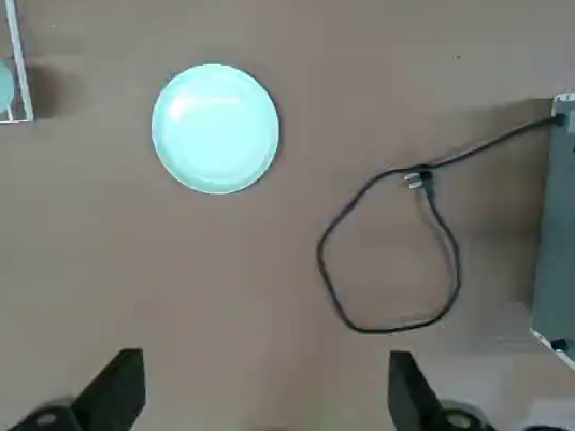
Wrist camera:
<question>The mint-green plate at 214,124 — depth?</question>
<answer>58.9 centimeters.</answer>
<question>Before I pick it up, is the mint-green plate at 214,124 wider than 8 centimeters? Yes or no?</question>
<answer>Yes.</answer>
